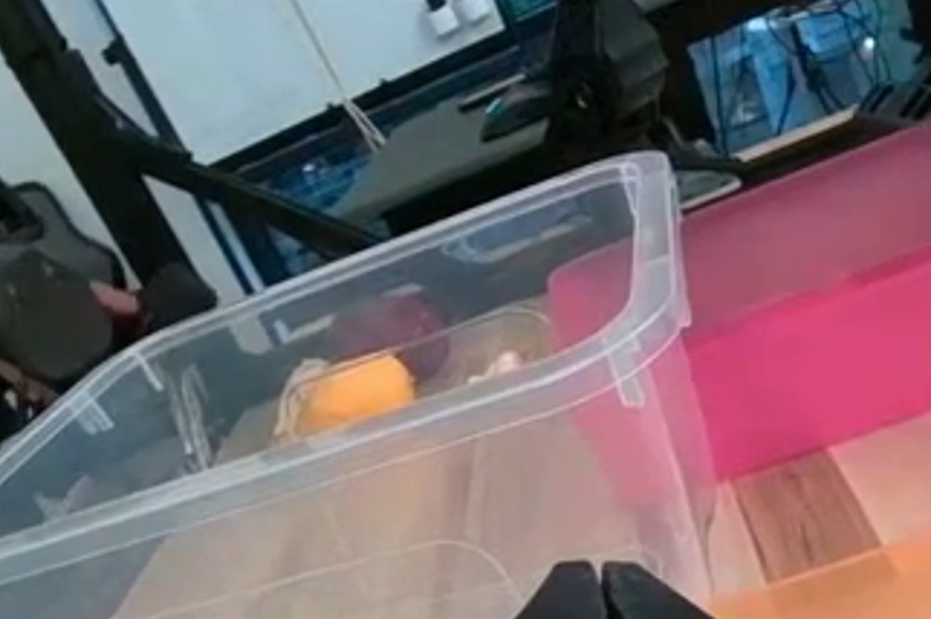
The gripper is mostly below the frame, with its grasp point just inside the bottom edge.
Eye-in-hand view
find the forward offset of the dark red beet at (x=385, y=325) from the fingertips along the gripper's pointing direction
About 28.8 centimeters.
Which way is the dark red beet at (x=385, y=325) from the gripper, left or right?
Hmm, left.
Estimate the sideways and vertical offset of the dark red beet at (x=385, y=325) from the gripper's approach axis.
The gripper should go 6.9 centimeters to the left and 3.6 centimeters down.
